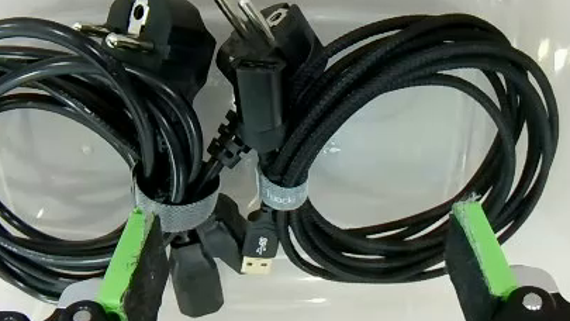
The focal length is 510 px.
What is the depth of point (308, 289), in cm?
26.9
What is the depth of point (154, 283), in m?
0.13
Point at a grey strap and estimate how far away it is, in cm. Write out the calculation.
Location: (277, 197)
Opposite edges: (258, 186), (305, 199)
Size in pixels = sqrt((305 - 258)^2 + (199 - 186)^2) = 49 px
Actual size: about 1.8 cm
Depth = focal length * actual size / size in pixels = 510 * 1.8 / 49 = 18.7 cm
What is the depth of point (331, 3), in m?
0.21
